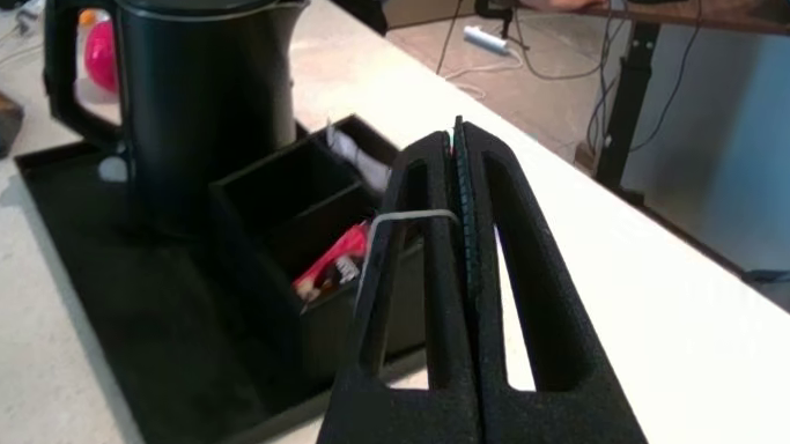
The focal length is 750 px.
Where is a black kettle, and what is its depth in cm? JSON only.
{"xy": [201, 7], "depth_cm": 49.0}
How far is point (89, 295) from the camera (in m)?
0.521
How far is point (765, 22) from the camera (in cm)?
116.0
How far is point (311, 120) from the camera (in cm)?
75.3
